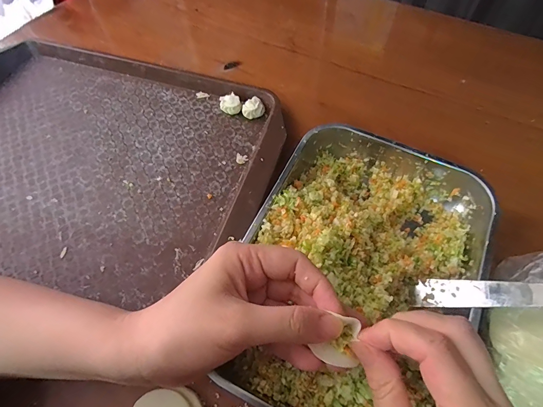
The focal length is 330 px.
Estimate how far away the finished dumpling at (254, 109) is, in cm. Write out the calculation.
Endpoints: (242, 114), (263, 103)
Actual span ≈ 2.7 cm
Span in pixels = √((263 − 242)² + (114 − 103)²) = 24 px
Depth = focal length × actual span / span in pixels = 330 × 2.7 / 24 = 37.1 cm
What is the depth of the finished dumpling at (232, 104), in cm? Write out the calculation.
Endpoints: (232, 91), (232, 115)
Actual span ≈ 2.8 cm
Span in pixels = 115 − 91 = 24 px
Depth = focal length × actual span / span in pixels = 330 × 2.8 / 24 = 38.5 cm
